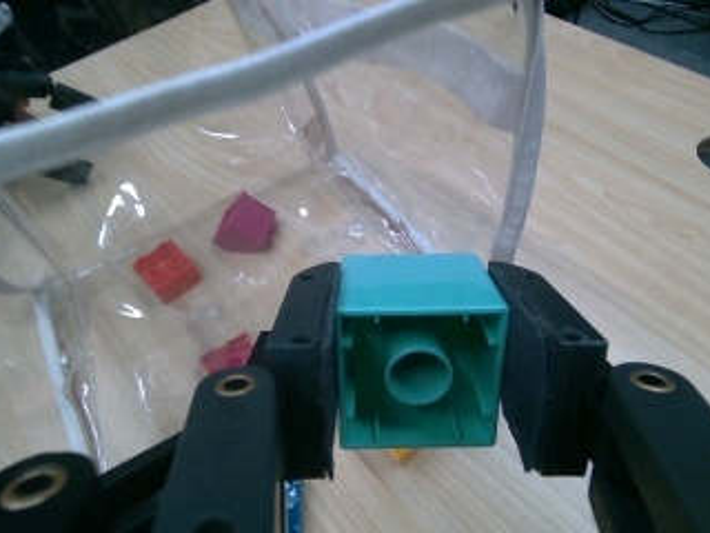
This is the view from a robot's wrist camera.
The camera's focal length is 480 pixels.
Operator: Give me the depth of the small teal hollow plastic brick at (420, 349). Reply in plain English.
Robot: Relative to the camera, the small teal hollow plastic brick at (420, 349) sits at a depth of 3.4 inches.
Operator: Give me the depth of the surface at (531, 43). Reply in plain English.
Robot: Relative to the camera, the surface at (531, 43) sits at a depth of 6.1 inches.
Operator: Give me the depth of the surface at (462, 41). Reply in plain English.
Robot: Relative to the camera, the surface at (462, 41) sits at a depth of 7.4 inches.
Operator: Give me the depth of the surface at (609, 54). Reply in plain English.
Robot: Relative to the camera, the surface at (609, 54) sits at a depth of 17.5 inches.
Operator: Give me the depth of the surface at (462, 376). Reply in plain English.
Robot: Relative to the camera, the surface at (462, 376) sits at a depth of 3.8 inches.
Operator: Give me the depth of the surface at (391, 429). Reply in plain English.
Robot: Relative to the camera, the surface at (391, 429) sits at a depth of 3.6 inches.
